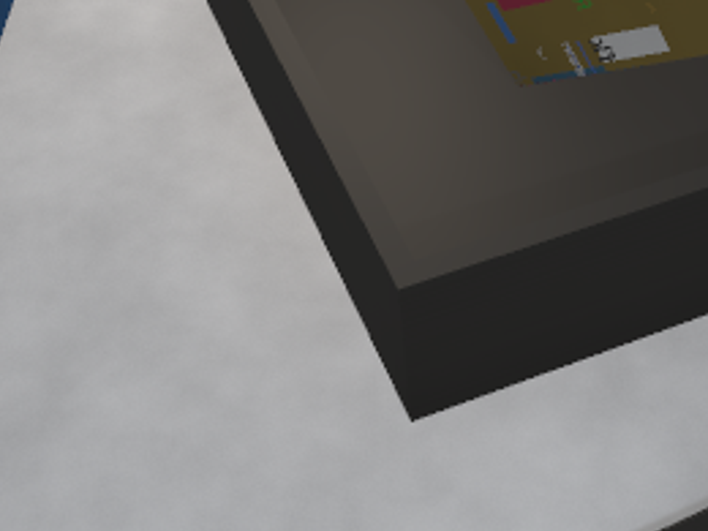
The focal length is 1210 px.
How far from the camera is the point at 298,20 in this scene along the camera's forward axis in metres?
0.59

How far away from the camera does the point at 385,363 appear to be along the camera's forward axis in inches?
17.68

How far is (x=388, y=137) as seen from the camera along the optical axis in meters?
0.53

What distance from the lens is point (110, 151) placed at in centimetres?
54.1

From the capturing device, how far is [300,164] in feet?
1.60

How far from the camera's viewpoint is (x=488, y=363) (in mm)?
427
